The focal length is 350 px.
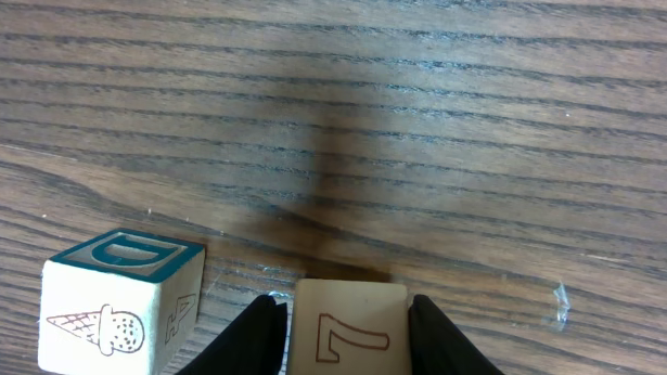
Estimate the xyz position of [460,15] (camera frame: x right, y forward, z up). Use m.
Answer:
(0.037, 0.101, 0.050)

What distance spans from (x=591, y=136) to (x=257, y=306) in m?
0.109

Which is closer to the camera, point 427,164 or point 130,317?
point 130,317

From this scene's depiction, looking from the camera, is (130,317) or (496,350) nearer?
(130,317)

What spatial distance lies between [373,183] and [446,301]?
0.047 metres

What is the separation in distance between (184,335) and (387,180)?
80 mm

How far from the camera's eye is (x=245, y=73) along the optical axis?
0.105 metres

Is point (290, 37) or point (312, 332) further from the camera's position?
point (290, 37)

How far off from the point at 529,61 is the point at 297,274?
96mm

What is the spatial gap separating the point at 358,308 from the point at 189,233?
6.1 cm

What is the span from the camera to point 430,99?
4.14 inches

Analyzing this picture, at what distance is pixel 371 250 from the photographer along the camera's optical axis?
0.113 meters

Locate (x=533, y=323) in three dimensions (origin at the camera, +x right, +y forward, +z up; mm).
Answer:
(67, 116, -46)

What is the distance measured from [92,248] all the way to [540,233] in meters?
0.133

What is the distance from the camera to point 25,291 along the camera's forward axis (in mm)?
118

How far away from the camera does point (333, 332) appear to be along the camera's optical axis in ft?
0.272

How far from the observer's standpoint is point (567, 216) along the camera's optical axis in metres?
0.110

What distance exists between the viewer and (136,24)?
104 millimetres

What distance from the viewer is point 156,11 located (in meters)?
0.103

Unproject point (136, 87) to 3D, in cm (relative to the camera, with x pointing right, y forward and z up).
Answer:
(-6.0, 10.6, 3.0)

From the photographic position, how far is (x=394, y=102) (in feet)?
0.347
